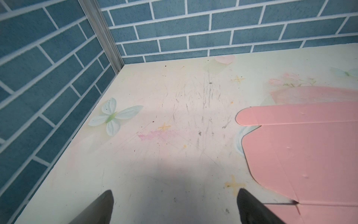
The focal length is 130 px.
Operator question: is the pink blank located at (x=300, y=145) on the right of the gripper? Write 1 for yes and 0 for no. 1
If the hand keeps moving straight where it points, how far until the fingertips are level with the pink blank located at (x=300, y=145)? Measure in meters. approx. 0.081 m
